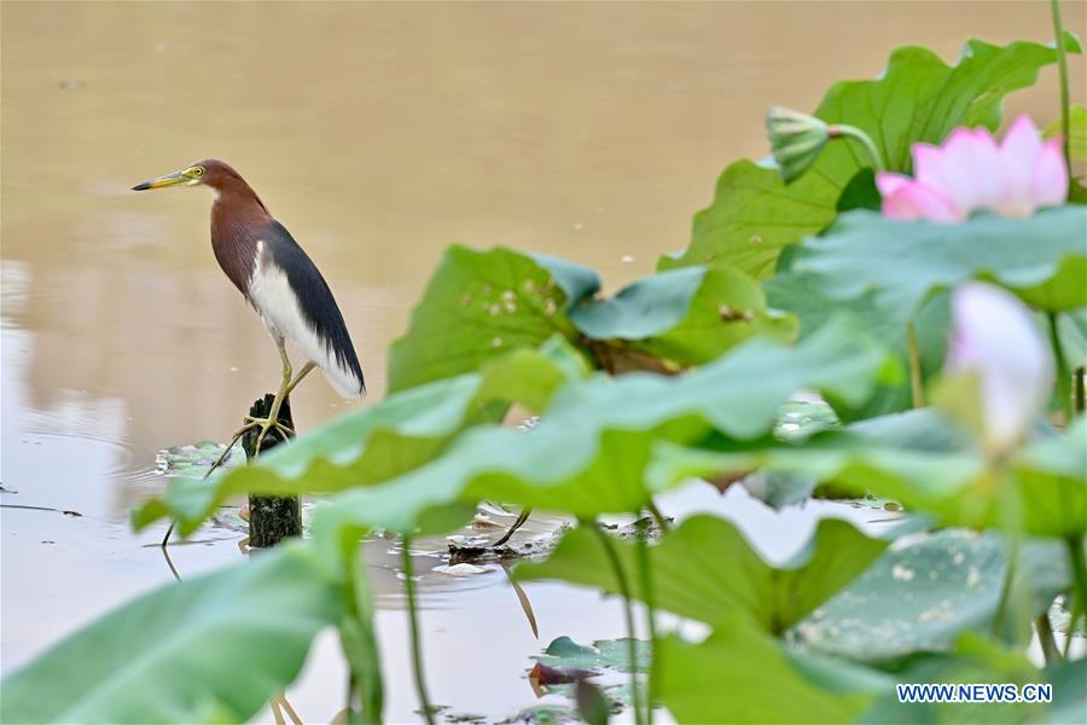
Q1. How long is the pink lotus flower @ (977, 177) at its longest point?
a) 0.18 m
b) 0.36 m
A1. a

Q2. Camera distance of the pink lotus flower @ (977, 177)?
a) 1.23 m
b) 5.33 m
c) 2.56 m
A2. c

